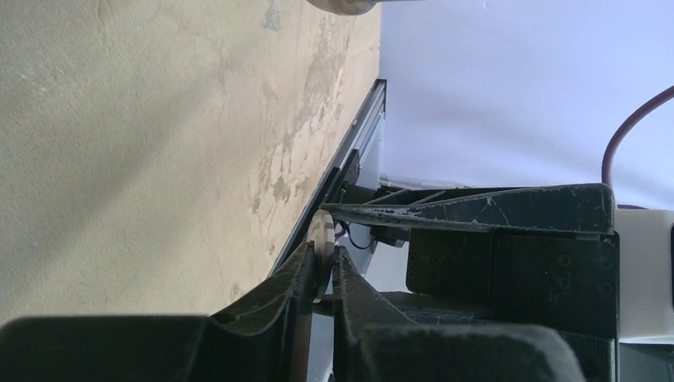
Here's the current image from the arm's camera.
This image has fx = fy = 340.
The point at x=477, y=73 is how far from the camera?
641 mm.
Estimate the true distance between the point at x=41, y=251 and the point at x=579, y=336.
237 mm.
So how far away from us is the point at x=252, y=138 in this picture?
304 mm.
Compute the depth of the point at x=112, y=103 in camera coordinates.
171 mm.
